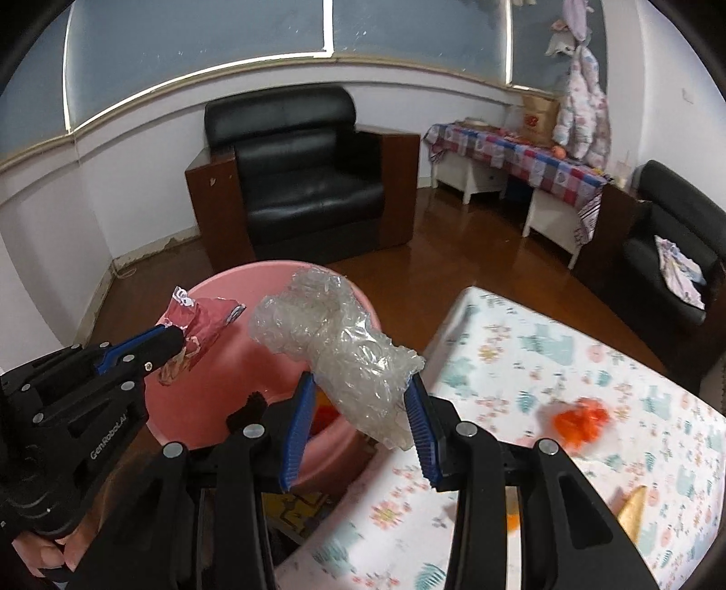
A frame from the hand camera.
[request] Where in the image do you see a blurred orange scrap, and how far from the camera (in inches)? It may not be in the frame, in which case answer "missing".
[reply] (581, 420), 6.0 inches
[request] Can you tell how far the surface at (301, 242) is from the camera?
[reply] 41.8 inches, roughly.
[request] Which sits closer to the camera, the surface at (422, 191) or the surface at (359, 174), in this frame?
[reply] It looks like the surface at (359, 174) is nearer.
